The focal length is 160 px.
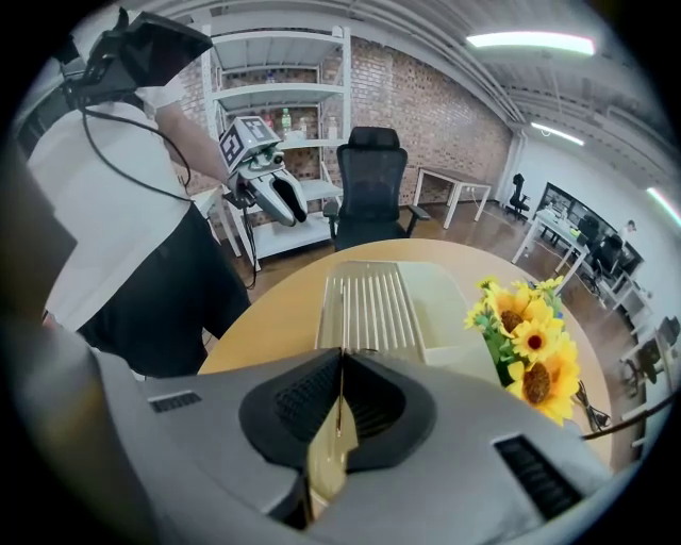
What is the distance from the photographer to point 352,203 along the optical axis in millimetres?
1163

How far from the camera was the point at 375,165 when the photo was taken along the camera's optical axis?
102.5 cm

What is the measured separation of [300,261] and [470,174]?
4153 mm

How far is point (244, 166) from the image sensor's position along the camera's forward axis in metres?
0.212

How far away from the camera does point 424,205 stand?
2799mm

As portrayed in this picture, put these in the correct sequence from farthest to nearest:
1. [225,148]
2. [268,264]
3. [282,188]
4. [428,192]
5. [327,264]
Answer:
1. [428,192]
2. [268,264]
3. [327,264]
4. [282,188]
5. [225,148]

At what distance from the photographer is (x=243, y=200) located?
0.877ft

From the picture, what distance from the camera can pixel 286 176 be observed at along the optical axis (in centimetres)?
27.4

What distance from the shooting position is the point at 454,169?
2543 millimetres

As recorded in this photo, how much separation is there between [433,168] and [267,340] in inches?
123.43

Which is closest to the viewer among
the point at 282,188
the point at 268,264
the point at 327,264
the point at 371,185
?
the point at 282,188

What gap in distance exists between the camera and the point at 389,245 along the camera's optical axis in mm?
434

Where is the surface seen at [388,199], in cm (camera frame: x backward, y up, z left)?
(-113.5, 52.8, -35.1)

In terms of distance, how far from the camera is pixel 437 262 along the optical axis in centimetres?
37.9

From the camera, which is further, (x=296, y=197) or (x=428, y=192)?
(x=428, y=192)

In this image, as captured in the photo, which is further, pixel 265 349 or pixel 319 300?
pixel 319 300

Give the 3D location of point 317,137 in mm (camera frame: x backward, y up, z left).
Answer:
(-1480, 1459, 276)

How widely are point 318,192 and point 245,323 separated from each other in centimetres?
133.0

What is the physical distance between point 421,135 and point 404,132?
365 millimetres

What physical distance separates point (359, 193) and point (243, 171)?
3.419 ft

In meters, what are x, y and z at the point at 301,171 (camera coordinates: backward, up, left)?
(-1.665, 1.128, 0.473)

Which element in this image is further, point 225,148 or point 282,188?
point 282,188

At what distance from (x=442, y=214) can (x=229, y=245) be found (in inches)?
135.27
